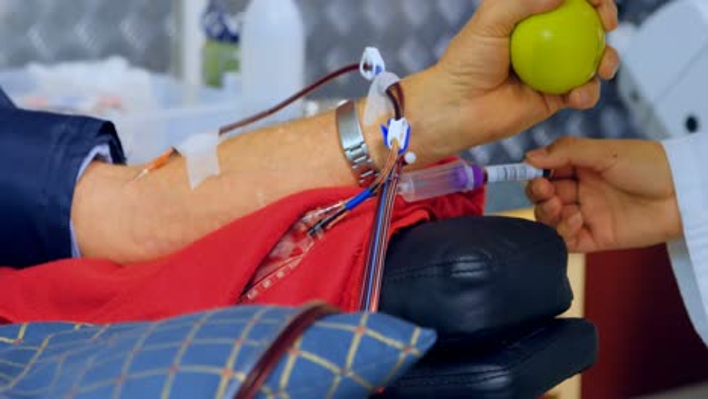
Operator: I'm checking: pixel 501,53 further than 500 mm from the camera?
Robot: Yes.
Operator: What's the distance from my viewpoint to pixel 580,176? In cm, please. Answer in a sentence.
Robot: Pixel 580,176 lies at roughly 128.5 cm from the camera.
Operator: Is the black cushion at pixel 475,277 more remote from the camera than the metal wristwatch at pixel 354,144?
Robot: No.
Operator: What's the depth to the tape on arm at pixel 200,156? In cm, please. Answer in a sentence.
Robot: The tape on arm at pixel 200,156 sits 123.3 cm from the camera.
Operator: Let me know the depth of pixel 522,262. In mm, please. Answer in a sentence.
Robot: Looking through the camera, pixel 522,262 is about 1038 mm away.
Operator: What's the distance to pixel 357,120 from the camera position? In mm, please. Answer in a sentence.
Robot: The depth of pixel 357,120 is 1173 mm.
